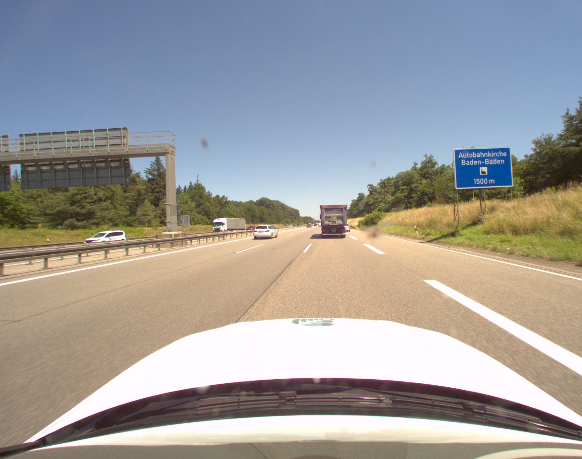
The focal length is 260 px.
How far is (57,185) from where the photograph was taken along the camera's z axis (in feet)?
74.4

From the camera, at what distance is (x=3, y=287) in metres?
7.71

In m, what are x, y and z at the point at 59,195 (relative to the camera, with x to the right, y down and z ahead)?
(-39.01, -5.80, 47.51)

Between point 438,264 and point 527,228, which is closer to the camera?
point 438,264

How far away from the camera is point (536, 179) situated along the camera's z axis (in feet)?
122

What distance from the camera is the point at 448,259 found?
9816 millimetres

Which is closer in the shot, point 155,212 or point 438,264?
point 438,264

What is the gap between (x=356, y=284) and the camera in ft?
20.7

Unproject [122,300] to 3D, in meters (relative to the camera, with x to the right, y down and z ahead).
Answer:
(-3.53, 1.47, 5.89)

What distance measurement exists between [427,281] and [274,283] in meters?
4.02

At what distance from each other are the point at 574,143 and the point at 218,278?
4452 centimetres

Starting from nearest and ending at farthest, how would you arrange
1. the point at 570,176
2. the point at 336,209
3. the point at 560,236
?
1. the point at 560,236
2. the point at 336,209
3. the point at 570,176

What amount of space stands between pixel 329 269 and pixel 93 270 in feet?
27.9

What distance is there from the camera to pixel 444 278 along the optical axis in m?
6.73

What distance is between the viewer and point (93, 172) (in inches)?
882

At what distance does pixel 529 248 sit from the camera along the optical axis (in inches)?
404

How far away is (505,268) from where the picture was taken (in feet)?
25.6

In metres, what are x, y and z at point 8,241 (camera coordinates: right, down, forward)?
(-29.69, 1.20, 30.15)

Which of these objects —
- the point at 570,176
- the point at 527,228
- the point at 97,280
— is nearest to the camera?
the point at 97,280

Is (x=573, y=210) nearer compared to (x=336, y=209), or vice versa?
(x=573, y=210)

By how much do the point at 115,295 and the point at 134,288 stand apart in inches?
26.1

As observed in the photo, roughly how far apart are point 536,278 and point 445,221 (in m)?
16.5

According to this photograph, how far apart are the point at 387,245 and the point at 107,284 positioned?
14.8 meters
